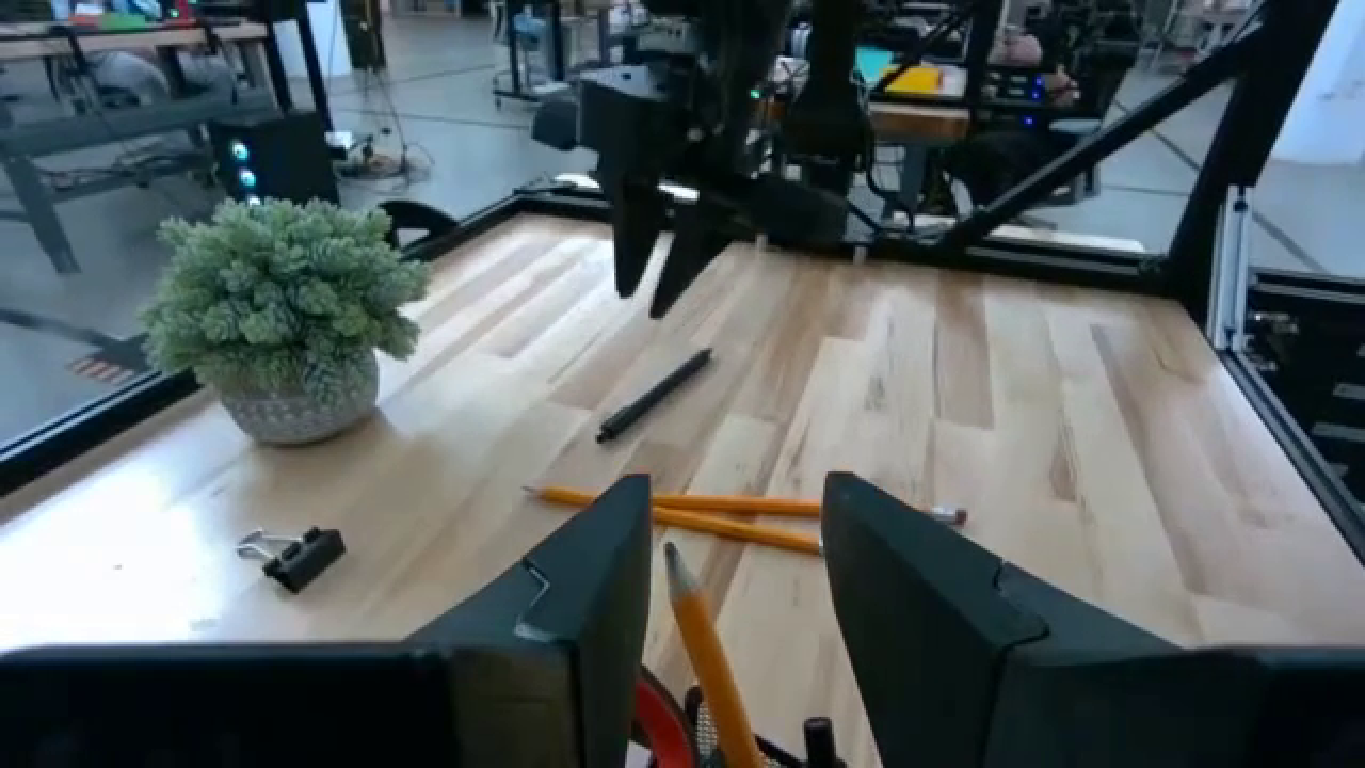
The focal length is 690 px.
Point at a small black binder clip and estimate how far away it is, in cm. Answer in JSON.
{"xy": [310, 553], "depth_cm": 34.2}
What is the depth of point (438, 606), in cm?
32.9
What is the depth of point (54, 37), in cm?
269.7
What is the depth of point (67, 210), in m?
3.386
